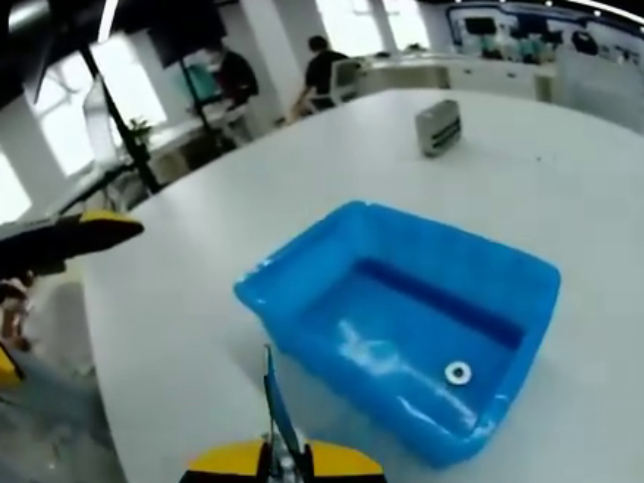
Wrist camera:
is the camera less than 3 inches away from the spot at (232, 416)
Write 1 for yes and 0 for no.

0

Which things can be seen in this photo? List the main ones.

Blue tray, small white ring, grey block, white table, gripper parts, seated people, windows

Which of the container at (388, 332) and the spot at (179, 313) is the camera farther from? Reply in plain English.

Between the container at (388, 332) and the spot at (179, 313), the greater distance from the camera belongs to the spot at (179, 313).

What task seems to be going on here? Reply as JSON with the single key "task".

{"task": "picking up or placing a small ring-shaped part using a gripper"}

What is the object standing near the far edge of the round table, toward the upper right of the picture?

It is a small grey box-like block with dark markings on its side.

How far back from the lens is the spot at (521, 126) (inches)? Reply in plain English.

The distance from the camera to the spot at (521, 126) comes out to 20.2 inches.

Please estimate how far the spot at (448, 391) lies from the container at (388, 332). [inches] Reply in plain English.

The spot at (448, 391) and the container at (388, 332) are 2.3 inches apart.

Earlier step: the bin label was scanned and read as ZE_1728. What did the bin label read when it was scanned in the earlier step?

ZE_1728

